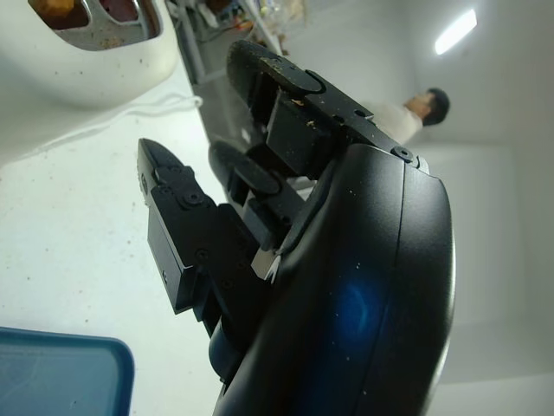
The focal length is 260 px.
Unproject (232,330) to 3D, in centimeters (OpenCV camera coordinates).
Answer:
(-0.9, 3.2, 6.5)

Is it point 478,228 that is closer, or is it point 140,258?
point 140,258

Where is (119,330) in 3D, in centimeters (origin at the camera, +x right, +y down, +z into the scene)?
(-14.5, 12.4, 25.2)

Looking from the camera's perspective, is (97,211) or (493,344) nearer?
(97,211)

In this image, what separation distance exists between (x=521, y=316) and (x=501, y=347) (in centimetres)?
27.9

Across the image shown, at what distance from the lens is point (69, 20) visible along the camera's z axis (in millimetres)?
95

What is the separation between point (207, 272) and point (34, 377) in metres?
0.203

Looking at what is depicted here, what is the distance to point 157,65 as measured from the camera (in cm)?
12.4

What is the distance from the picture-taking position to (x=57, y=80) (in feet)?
0.248

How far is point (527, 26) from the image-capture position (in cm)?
184.0

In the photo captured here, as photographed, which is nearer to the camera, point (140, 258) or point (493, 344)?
point (140, 258)

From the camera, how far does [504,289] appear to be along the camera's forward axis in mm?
1940

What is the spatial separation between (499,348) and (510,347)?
0.085 meters

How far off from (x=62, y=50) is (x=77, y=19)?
0.112 feet

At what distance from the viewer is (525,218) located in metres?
1.886

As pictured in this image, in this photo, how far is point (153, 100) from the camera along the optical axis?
0.388 m

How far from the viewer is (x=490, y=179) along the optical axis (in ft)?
6.362
